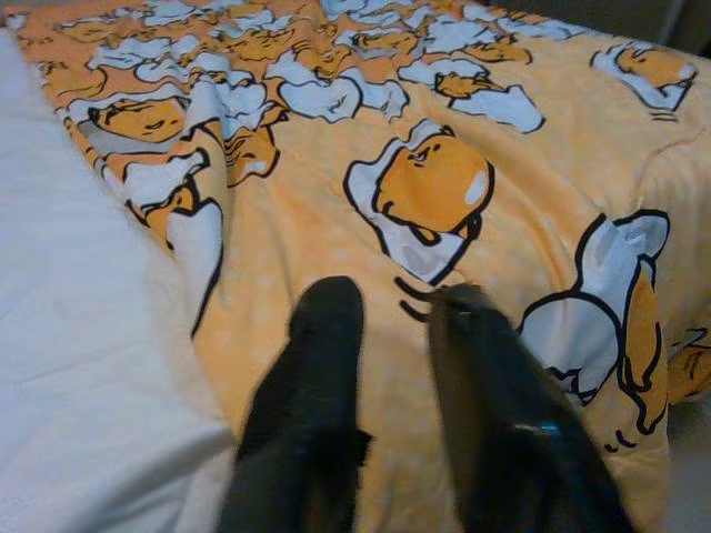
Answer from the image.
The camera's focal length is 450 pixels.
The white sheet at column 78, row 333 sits 31.2 centimetres from the camera.
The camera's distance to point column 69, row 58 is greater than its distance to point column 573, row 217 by 37.9 centimetres.
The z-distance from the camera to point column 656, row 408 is 37.9 centimetres.
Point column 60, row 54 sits 75.7 centimetres from the camera.
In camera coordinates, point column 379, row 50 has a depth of 74.0 centimetres.
